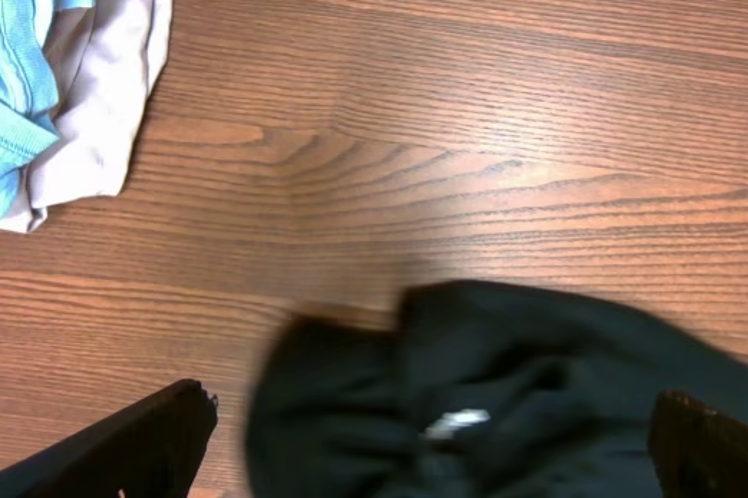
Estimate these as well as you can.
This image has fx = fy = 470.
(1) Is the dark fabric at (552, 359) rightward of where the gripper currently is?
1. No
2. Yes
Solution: 2
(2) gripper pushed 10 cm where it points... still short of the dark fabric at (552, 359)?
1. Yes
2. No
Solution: 1
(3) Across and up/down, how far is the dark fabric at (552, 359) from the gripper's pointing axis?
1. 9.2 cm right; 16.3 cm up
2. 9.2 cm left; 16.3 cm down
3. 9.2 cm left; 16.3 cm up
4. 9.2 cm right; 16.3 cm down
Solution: 4
